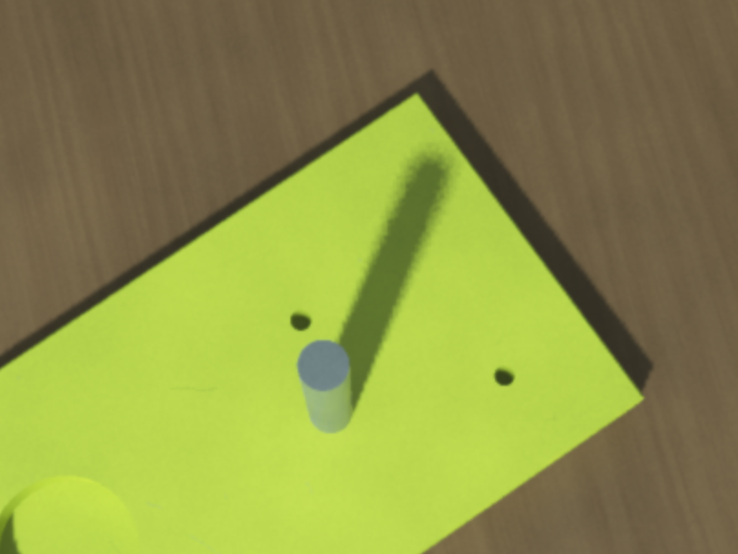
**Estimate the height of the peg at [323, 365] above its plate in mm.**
54

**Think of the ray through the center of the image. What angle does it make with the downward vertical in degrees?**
13

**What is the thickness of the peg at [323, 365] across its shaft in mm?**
9

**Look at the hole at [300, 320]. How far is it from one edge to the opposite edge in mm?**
4

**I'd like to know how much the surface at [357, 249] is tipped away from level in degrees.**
0

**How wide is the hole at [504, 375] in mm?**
4

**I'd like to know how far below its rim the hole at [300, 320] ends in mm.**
7

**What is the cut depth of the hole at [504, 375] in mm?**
7

